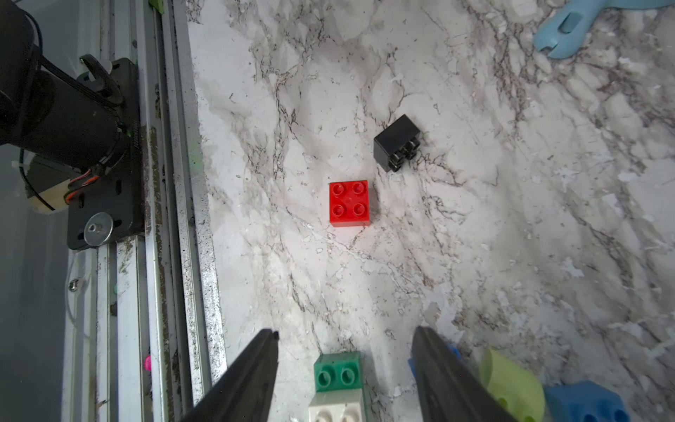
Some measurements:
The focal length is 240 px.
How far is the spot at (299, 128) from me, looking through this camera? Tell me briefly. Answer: In camera coordinates, the spot at (299, 128) has a depth of 23.6 centimeters.
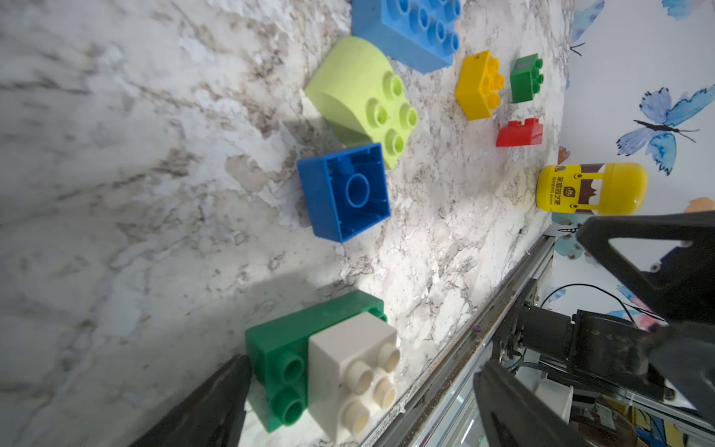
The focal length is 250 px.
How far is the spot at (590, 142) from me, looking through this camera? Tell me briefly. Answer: In camera coordinates, the spot at (590, 142) has a depth of 53.0 centimeters.
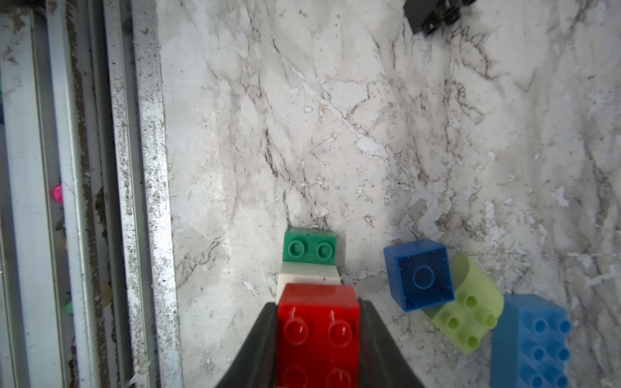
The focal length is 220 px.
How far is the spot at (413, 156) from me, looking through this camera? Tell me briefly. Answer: In camera coordinates, the spot at (413, 156) has a depth of 15.1 centimeters.
